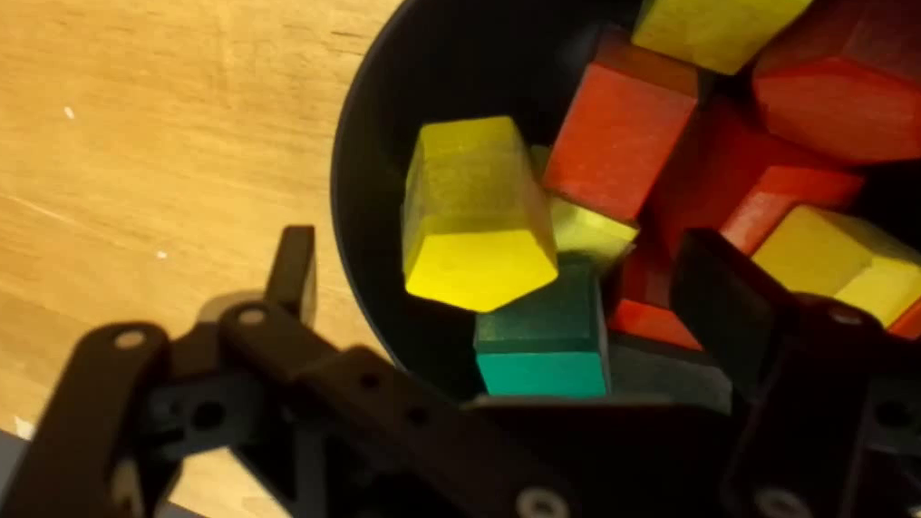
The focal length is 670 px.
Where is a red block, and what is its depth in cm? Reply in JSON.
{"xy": [635, 102], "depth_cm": 16.1}
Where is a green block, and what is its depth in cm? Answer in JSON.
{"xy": [542, 337], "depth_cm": 17.3}
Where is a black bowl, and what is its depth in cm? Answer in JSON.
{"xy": [477, 53], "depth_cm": 18.7}
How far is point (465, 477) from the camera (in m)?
0.071
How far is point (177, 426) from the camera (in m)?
0.112
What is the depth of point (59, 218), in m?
0.333
